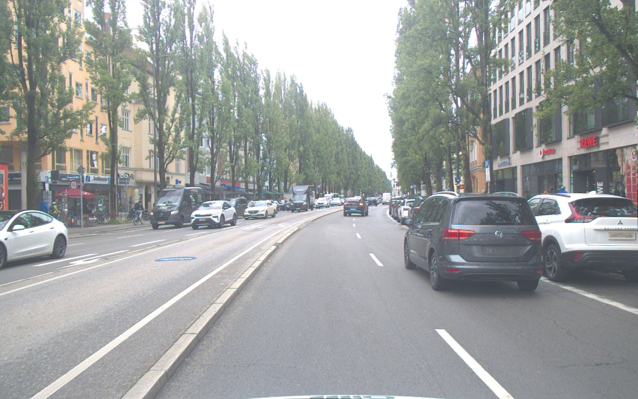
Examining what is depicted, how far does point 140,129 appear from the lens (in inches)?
2290

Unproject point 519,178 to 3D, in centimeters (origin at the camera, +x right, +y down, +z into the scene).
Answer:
(1719, -154, 4724)

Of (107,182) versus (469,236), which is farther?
(107,182)

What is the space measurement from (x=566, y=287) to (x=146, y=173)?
54594 millimetres

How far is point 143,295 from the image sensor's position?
26.9ft

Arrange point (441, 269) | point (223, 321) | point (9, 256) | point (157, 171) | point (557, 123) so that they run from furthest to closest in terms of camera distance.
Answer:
point (157, 171) → point (557, 123) → point (9, 256) → point (441, 269) → point (223, 321)

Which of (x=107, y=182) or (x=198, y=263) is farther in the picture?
(x=107, y=182)

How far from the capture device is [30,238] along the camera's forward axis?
1445 cm

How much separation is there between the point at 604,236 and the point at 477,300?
312cm

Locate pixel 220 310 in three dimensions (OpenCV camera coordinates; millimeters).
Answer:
(-1348, 1420, 6989)

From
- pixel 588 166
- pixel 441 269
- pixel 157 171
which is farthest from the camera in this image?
pixel 157 171

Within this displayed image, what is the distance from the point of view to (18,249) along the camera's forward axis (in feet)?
45.2

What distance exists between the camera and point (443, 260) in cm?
863

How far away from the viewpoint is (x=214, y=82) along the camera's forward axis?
64.7m

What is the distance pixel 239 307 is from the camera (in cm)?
758

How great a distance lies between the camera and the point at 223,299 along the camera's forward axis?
7733 millimetres

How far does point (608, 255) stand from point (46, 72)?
34583 mm

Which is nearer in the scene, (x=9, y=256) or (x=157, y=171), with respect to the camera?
(x=9, y=256)

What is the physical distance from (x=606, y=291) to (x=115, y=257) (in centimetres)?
1194

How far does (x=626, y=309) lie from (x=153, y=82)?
61807 millimetres

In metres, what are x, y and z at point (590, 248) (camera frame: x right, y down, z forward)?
(4.81, 0.90, 9.68)

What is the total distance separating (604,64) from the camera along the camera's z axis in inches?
667

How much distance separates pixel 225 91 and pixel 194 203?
97.8 feet
